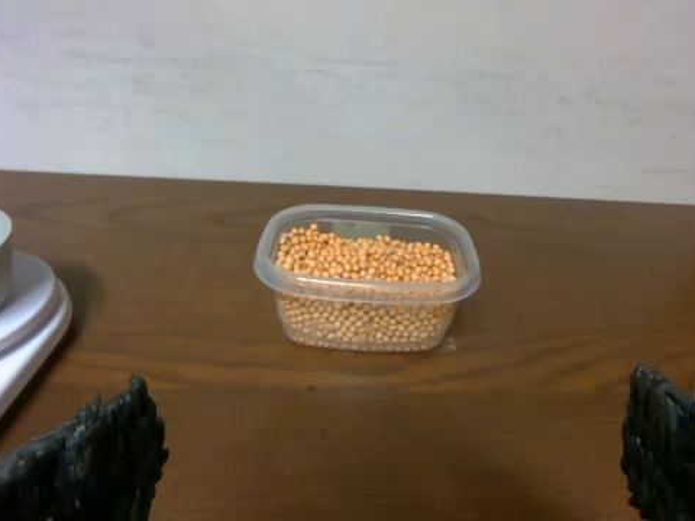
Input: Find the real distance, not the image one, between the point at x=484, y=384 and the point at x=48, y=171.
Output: approx. 56.9 cm
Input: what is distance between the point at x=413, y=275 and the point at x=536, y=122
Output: approx. 36.3 cm
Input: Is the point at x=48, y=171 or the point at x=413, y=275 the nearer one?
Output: the point at x=413, y=275
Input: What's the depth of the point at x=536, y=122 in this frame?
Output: approx. 58.9 cm
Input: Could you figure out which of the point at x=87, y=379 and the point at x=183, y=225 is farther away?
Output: the point at x=183, y=225
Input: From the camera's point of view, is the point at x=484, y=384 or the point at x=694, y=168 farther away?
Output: the point at x=694, y=168
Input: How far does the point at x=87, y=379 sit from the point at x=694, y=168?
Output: approx. 76.7 cm
